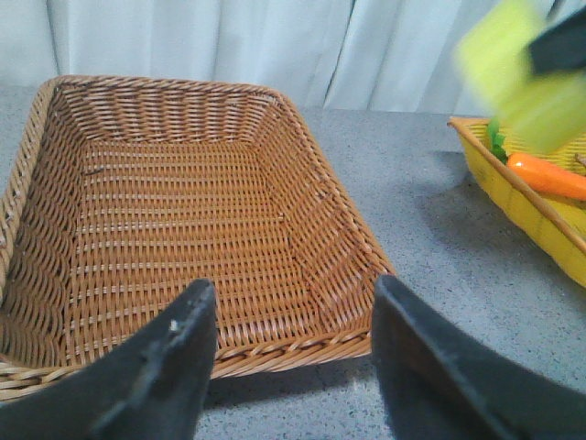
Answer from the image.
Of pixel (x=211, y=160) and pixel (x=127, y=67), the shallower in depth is pixel (x=211, y=160).
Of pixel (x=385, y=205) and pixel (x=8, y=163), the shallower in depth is pixel (x=8, y=163).
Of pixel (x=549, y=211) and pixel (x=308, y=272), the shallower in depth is pixel (x=308, y=272).
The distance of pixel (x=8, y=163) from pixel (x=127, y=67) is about 200 millimeters.
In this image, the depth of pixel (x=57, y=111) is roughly 406 millimeters.
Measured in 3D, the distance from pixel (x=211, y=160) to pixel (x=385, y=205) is 189 millimeters.
